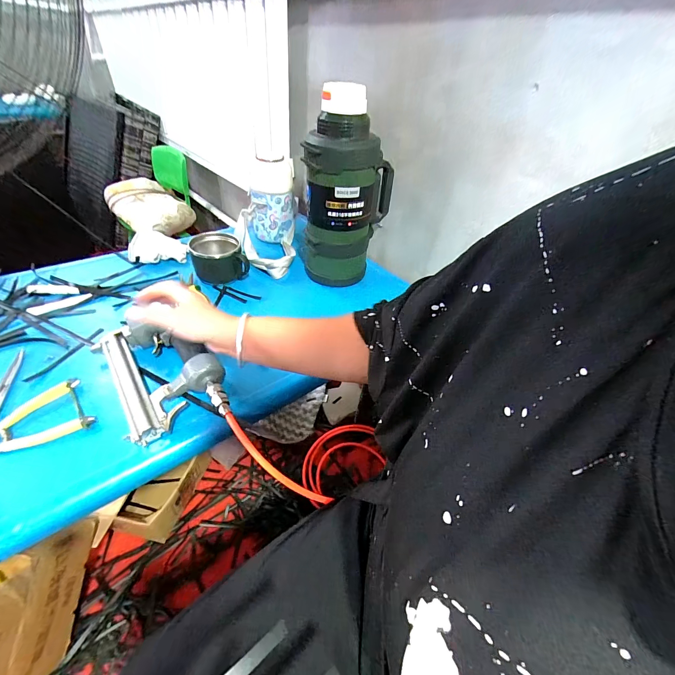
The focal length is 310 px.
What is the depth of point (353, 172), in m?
0.587
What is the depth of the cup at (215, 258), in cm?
69.8
